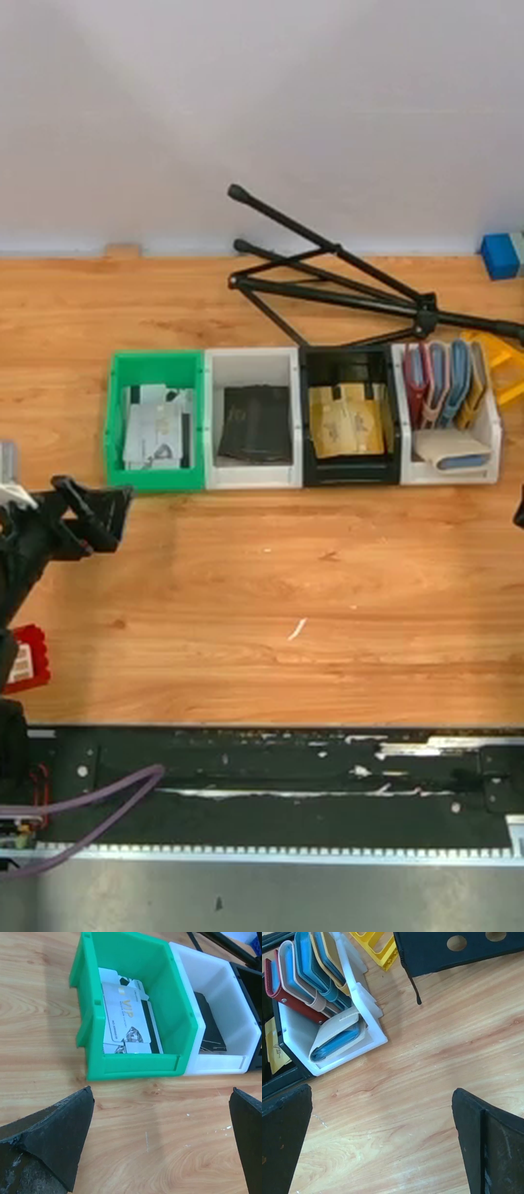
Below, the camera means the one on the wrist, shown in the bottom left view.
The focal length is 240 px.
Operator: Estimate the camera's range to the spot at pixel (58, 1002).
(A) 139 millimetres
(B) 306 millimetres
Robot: B
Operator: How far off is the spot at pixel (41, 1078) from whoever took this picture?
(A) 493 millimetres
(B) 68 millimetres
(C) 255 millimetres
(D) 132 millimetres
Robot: C
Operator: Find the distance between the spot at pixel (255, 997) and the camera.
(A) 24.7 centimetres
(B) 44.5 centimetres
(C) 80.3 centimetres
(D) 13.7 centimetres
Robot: B
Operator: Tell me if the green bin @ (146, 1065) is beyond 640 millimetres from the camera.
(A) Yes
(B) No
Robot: B
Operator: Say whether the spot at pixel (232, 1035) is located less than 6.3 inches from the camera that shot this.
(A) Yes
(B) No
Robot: B
